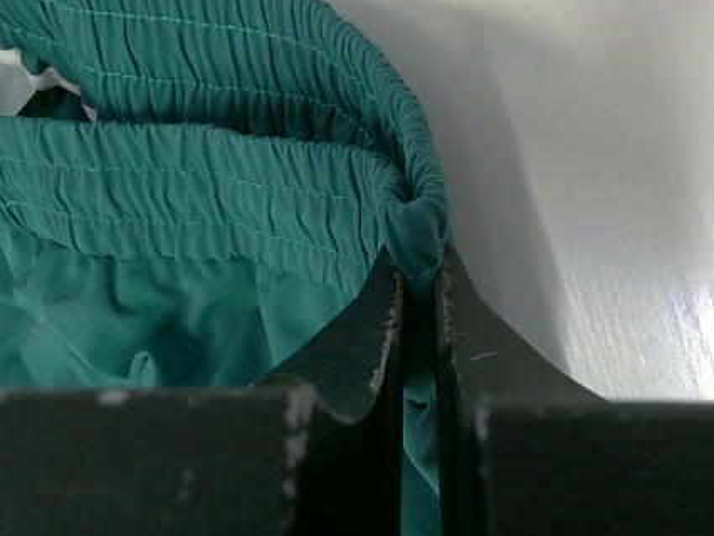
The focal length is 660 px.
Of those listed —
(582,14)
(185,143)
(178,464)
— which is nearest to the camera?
(178,464)

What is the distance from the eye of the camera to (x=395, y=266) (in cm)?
13.1

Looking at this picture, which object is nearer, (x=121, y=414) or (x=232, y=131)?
(x=121, y=414)

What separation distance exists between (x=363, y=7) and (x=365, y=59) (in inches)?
1.12

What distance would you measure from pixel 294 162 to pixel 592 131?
0.087m

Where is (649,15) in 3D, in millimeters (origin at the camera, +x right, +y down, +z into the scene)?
(71, -61, 149)

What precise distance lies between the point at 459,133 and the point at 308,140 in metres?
0.050

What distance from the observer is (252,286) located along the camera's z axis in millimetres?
236

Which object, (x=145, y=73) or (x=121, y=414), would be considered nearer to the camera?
(x=121, y=414)

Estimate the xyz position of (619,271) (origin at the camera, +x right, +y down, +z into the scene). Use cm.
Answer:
(7.0, 0.1, 17.0)

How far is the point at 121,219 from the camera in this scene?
24.7 centimetres

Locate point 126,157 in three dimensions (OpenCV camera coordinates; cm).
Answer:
(-7.9, -3.9, 23.5)

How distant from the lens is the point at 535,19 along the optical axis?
165 mm

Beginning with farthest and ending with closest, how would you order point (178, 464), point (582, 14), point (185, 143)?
point (185, 143), point (582, 14), point (178, 464)

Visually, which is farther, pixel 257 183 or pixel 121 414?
pixel 257 183

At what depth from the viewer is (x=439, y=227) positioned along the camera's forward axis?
13.5cm

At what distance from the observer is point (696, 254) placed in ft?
0.517

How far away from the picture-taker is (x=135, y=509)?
0.118 feet

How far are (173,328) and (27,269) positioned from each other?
0.253 feet

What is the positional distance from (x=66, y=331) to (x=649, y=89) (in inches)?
8.91

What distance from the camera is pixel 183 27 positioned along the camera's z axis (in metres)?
0.212

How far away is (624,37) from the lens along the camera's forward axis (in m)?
0.154

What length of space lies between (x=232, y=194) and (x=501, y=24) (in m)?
0.102
